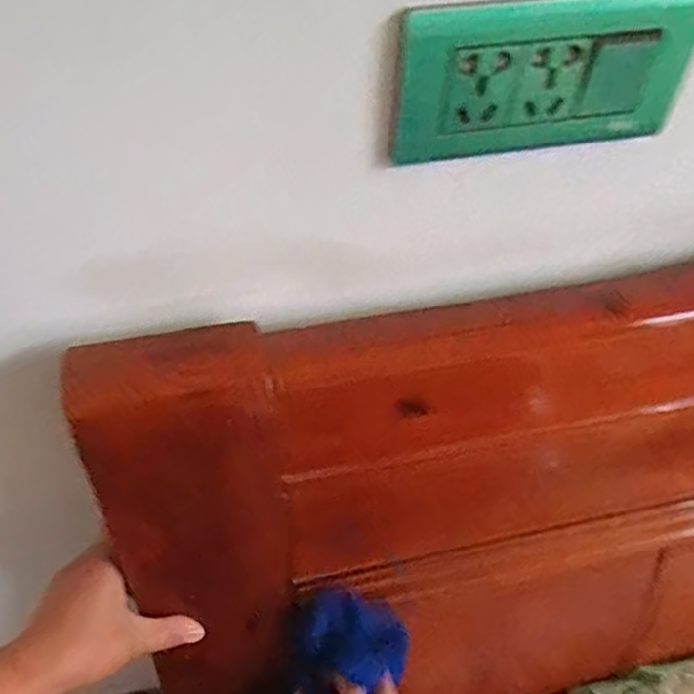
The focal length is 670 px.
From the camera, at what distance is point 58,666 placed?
37.1 centimetres

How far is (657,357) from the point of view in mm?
440

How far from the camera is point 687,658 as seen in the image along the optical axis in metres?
0.654

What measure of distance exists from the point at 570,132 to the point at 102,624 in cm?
39.0

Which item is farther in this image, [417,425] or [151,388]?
[417,425]

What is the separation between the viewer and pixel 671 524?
1.716ft

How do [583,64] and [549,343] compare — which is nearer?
[583,64]

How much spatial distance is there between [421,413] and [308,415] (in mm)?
70

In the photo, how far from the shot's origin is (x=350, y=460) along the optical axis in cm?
41.7

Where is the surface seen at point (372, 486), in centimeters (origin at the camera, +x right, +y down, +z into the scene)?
(1.7, 9.5, 43.7)

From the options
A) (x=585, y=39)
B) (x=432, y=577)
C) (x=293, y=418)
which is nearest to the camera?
(x=585, y=39)

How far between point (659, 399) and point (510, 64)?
248 mm

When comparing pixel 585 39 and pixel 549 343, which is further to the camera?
pixel 549 343

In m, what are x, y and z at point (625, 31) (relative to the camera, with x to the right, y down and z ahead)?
(0.131, -0.145, 0.344)

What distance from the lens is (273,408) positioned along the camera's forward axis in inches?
14.97

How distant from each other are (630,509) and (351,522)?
0.221 metres

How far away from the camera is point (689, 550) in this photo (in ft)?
2.172

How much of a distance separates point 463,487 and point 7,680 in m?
0.305

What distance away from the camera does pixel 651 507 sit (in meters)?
0.511

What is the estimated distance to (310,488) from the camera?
42.5 centimetres

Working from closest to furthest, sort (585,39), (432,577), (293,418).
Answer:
1. (585,39)
2. (293,418)
3. (432,577)

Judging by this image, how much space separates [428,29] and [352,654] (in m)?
0.388

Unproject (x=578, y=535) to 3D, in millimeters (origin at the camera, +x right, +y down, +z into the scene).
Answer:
(179, 147, 503)
